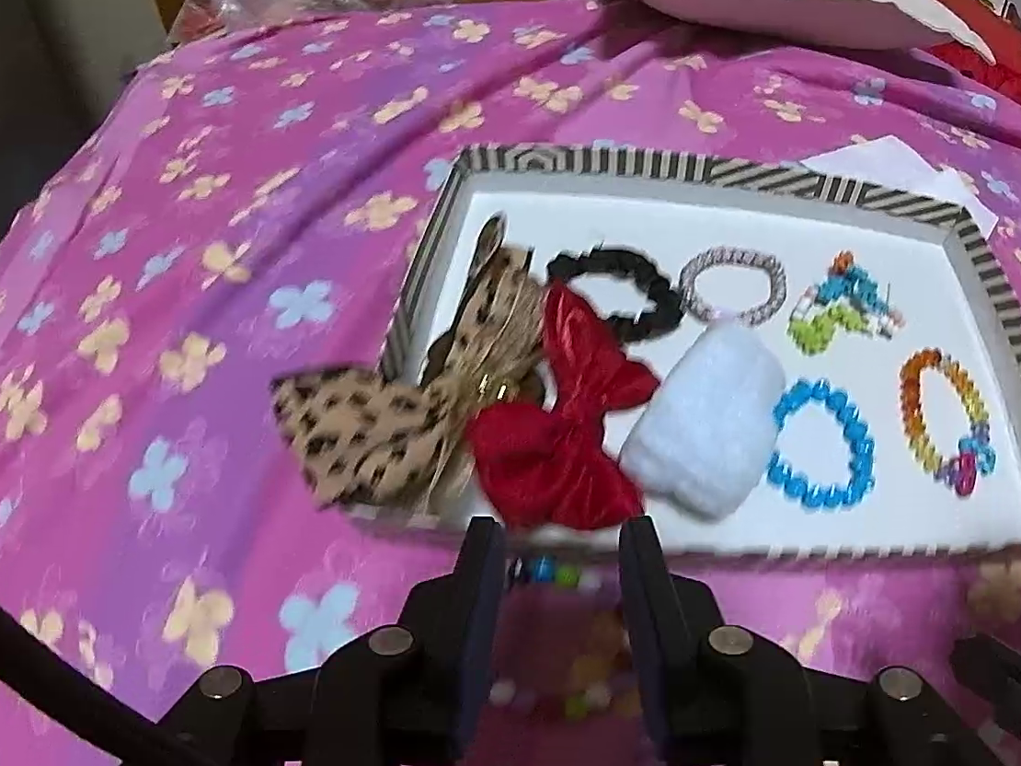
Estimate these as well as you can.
Mirror the photo across its vertical centre line. From the white fluffy scrunchie, which way is the red bow now, left or right? Answer: right
Panning which way, left or right, would be sensible if you want the white fluffy scrunchie centred in the shot? Answer: right
